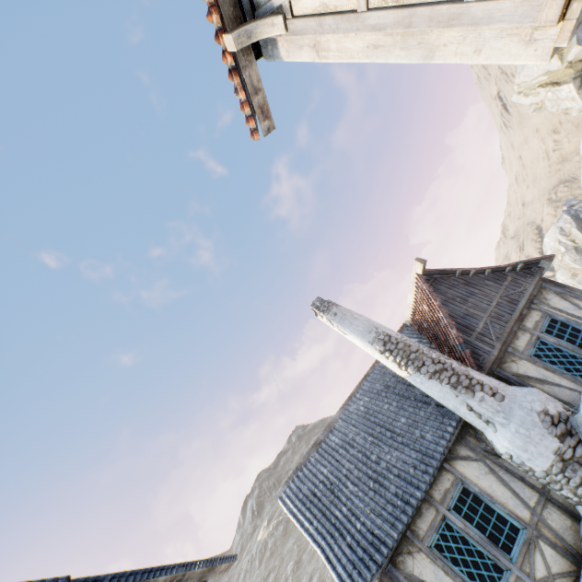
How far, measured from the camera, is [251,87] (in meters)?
3.70

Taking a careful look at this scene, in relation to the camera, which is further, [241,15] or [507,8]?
[241,15]

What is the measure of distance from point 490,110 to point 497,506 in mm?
101499

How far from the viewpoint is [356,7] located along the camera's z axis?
2.61 metres

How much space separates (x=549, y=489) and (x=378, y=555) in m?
4.03

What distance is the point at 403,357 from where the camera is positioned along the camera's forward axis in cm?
776

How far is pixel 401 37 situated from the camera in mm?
2576

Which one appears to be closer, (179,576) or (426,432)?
(179,576)

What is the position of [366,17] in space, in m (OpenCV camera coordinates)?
(0.66, -2.39, 2.58)

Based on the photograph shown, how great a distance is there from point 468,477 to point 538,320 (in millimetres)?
4695

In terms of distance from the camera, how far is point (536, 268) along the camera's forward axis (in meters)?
8.96

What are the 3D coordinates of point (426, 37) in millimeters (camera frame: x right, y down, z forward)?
(1138, -2114, 2459)

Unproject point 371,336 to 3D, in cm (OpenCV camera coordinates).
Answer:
(231, 131, 835)

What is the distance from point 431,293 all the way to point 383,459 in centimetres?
487

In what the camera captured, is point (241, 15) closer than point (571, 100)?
Yes

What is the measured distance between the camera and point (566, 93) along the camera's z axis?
86.0 feet

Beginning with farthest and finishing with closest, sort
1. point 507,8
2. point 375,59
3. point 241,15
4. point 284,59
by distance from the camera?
point 284,59
point 241,15
point 375,59
point 507,8

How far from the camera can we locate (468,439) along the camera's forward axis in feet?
23.9

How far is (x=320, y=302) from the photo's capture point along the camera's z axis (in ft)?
31.3

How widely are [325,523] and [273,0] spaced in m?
9.94

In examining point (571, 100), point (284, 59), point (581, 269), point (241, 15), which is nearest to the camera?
point (241, 15)

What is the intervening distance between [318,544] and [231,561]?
7.99 feet

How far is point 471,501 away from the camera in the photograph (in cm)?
656
